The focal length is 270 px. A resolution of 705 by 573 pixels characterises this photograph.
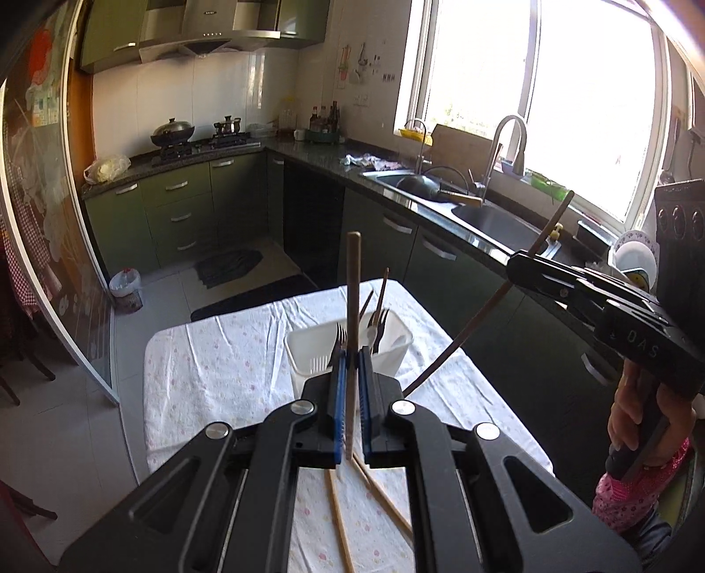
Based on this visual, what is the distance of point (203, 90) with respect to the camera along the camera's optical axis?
1.43 meters

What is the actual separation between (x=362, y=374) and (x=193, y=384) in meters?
0.41

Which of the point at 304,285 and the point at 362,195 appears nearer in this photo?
the point at 362,195

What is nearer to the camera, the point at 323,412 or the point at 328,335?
the point at 323,412

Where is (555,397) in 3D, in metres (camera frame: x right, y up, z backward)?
(0.613, -0.324, -0.587)

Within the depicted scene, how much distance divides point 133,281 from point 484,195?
196.2cm

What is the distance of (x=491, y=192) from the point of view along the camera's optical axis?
109.4 centimetres

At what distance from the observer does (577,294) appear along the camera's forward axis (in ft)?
0.35

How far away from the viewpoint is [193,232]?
1.61 metres

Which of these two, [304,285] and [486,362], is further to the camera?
[304,285]

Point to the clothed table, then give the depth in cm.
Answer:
(210, 352), 43.9 cm

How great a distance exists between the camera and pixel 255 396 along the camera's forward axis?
0.39m

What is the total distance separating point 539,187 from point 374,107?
3.707 feet

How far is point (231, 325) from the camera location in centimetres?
49.4

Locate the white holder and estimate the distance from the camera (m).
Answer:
[397, 348], 0.301 m

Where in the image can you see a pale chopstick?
(353,282)

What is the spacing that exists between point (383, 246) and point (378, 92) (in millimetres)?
1142

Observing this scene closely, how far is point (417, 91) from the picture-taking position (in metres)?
1.29

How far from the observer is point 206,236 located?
170.4cm

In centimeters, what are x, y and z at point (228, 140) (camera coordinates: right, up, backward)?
(-86.0, 104.7, -157.2)
